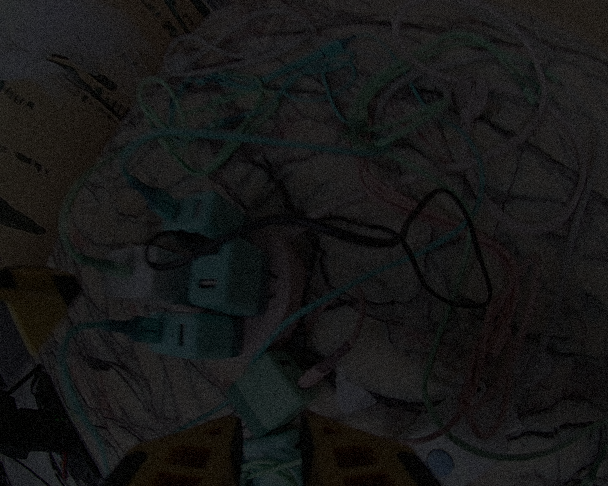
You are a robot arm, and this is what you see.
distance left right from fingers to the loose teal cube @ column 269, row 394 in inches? 0.2 to the left
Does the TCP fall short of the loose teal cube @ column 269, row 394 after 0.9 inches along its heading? Yes
